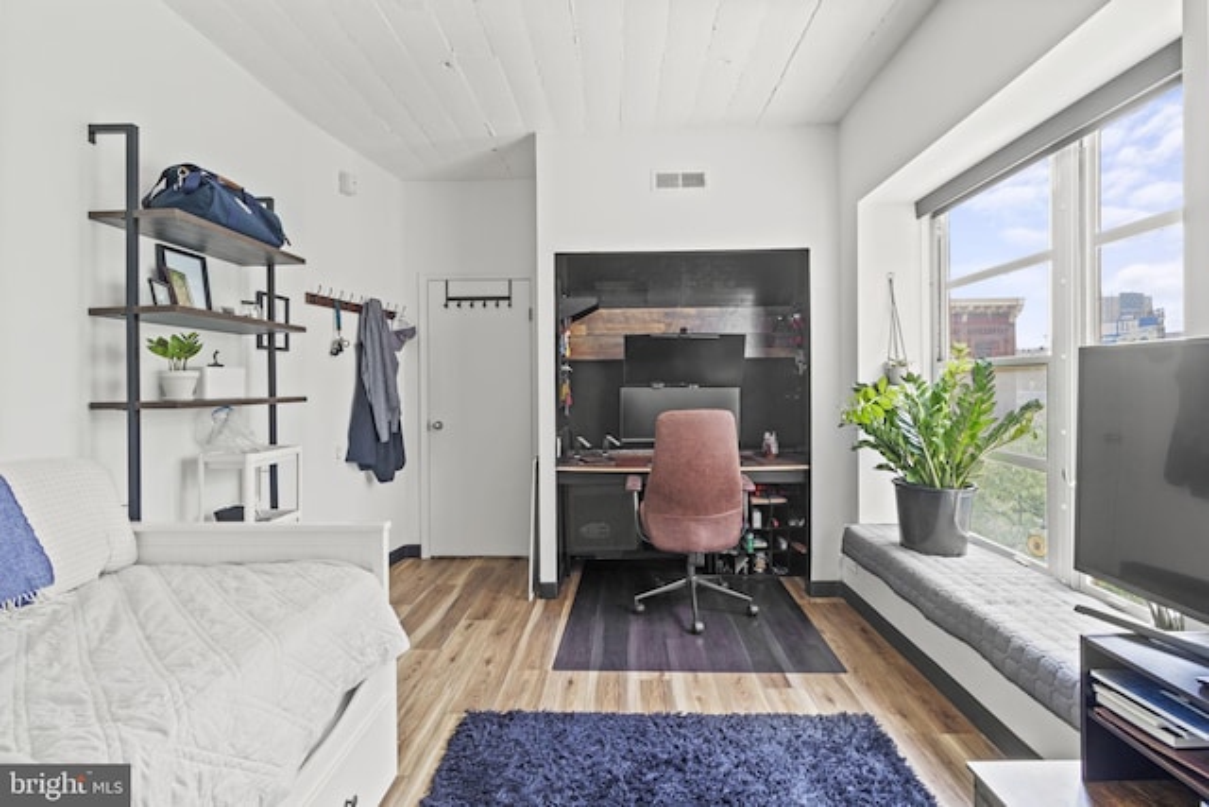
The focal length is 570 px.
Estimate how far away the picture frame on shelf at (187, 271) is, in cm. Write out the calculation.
Edges: (156, 244), (210, 309)
Physical size ≈ 34.5 cm
Size in pixels = √((210 - 156)² + (309 - 244)²) = 85 px
Depth = focal length · physical size / size in pixels = 570 · 34.5 / 85 = 231.4 cm
